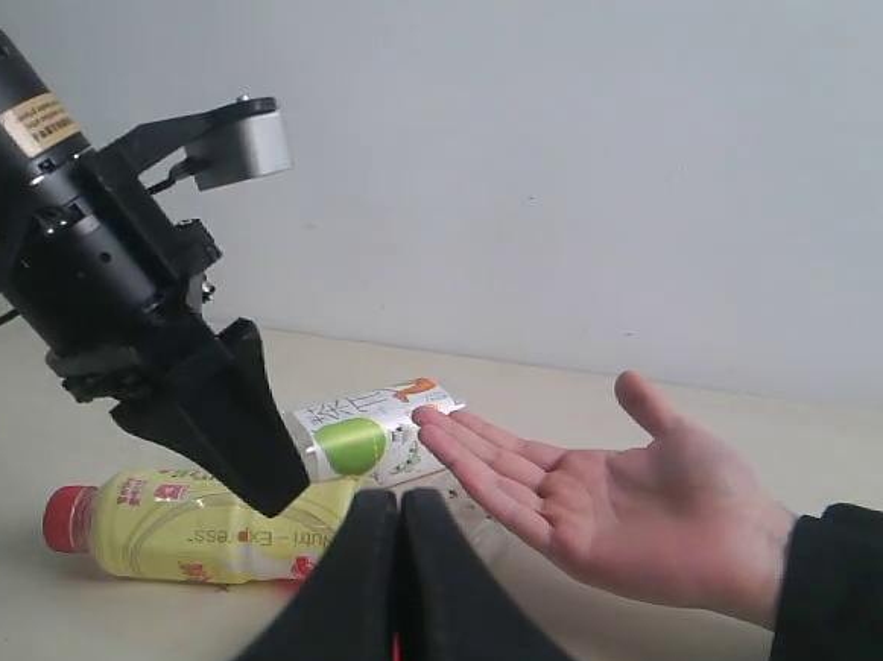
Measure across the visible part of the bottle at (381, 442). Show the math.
True size ~ 6.8 cm
Endpoints: (368, 392), (392, 485)
Size in pixels = sqrt((392 - 368)**2 + (485 - 392)**2) = 96 px
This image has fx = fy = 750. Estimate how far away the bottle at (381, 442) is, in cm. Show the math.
Distance = focal length * true size / size in pixels = 750 * 6.8 / 96 = 53.1 cm
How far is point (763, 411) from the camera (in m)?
0.632
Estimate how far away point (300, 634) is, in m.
0.076
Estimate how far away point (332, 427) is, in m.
0.506
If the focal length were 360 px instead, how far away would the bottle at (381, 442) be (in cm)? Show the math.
Distance = focal length * true size / size in pixels = 360 * 6.8 / 96 = 25.5 cm
